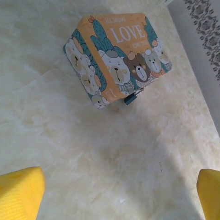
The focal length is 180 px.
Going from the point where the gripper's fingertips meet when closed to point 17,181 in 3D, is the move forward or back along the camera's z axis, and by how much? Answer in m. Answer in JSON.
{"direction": "back", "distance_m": 0.017}

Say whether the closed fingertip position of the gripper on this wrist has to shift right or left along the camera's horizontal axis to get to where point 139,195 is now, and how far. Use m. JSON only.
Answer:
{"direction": "right", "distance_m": 0.046}

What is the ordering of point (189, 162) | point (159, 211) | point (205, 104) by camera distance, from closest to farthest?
point (159, 211)
point (189, 162)
point (205, 104)

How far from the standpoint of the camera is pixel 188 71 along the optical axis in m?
0.567

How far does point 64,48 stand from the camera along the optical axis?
0.305 metres

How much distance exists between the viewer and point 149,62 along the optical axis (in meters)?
0.317

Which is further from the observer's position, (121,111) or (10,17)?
(121,111)

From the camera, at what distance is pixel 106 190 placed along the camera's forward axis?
0.906ft

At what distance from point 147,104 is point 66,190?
24.1cm

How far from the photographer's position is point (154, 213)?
31.7cm

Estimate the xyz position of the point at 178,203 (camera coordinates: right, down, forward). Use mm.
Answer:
(140, 192, 360)

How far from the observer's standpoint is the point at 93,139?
0.291m

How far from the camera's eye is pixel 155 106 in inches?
16.19

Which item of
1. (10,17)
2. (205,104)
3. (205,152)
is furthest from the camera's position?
(205,104)

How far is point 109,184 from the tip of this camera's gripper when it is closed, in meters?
0.207

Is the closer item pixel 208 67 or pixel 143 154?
pixel 143 154

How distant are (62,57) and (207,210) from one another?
0.286m

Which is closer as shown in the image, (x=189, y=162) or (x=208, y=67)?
(x=189, y=162)

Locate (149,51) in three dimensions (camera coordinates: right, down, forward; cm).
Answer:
(7.5, -10.9, 33.1)

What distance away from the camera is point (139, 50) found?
0.311m

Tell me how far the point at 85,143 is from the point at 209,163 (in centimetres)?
38.2

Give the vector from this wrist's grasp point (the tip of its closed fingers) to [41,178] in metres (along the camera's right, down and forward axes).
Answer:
(-0.041, 0.000, 0.001)

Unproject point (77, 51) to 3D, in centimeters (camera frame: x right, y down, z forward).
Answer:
(-5.1, -9.0, 28.4)

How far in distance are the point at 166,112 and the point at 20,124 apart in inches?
12.48

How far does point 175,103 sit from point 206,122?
0.509 feet

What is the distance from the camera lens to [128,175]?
12.18 inches

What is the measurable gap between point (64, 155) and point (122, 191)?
116mm
